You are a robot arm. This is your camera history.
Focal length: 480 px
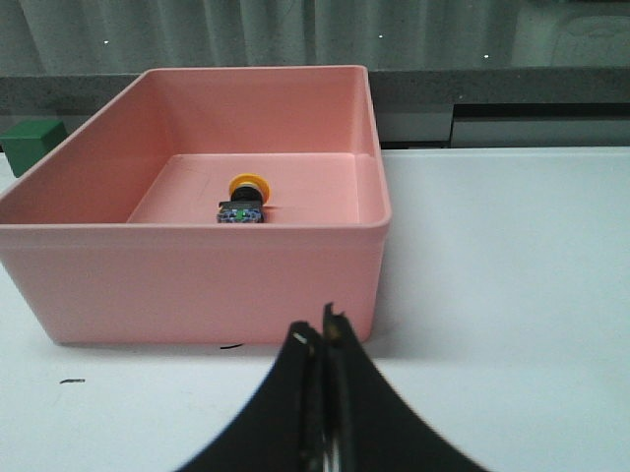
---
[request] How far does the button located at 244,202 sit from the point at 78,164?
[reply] 133 mm
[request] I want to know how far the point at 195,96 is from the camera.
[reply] 540 mm
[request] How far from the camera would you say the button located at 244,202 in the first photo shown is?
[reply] 420 mm
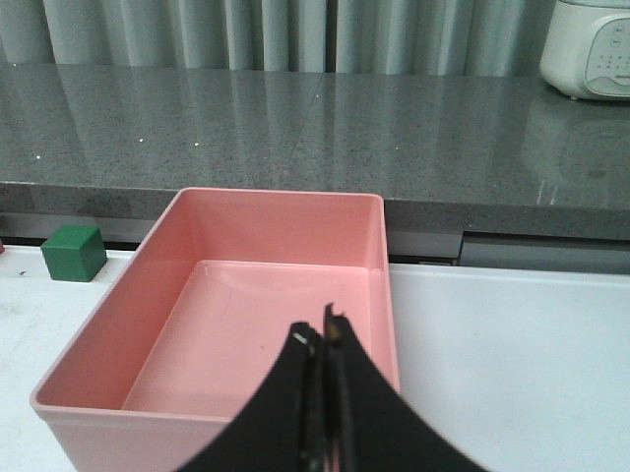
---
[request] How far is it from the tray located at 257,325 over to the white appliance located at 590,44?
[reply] 757 mm
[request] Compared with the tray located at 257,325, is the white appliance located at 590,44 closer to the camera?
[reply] No
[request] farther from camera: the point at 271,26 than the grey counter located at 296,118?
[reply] Yes
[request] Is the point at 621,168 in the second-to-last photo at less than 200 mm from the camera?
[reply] No
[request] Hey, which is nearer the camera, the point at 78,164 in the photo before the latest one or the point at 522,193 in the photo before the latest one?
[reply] The point at 78,164 in the photo before the latest one
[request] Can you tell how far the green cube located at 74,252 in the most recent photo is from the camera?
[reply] 567 mm
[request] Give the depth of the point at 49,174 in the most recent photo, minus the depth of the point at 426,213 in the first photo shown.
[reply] 168 mm
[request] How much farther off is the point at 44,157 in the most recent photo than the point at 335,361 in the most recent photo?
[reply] 585 mm
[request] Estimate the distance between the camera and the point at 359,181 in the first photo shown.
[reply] 485 mm
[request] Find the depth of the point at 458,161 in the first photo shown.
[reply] 554 mm
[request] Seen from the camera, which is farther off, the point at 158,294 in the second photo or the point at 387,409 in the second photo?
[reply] The point at 158,294 in the second photo
